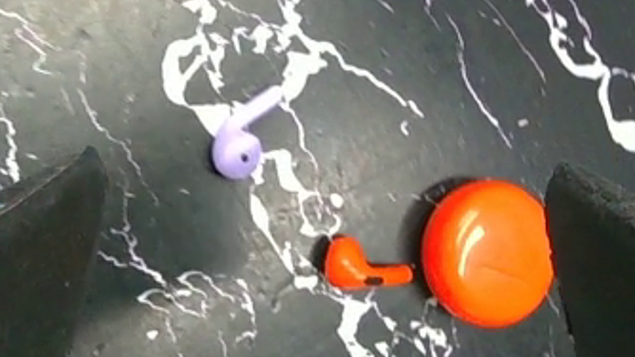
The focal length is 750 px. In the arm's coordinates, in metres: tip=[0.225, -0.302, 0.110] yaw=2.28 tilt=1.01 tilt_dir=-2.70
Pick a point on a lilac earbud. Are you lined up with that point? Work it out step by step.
Lilac earbud: pixel (236, 147)
Spot straight below the gripper: (216, 159)
Offset right in the picture ≈ 0.006 m
Offset up in the picture ≈ 0.004 m
Picture right, in the arm's axes = (cos(yaw), sin(yaw)) = (cos(2.28), sin(2.28)) = (-0.651, 0.759)
Picture up, in the arm's axes = (-sin(yaw), cos(yaw)) = (-0.759, -0.651)
Move = offset right · picture right + offset up · picture up = 0.006 · (-0.651, 0.759) + 0.004 · (-0.759, -0.651) = (-0.007, 0.002) m
Goal = tip + move = (0.225, -0.302) + (-0.007, 0.002) = (0.218, -0.300) m
Distance to move = √((-0.007)² + 0.002²) = 0.007 m
Lined up (within 0.02 m)? 0.007 < 0.02, so yes
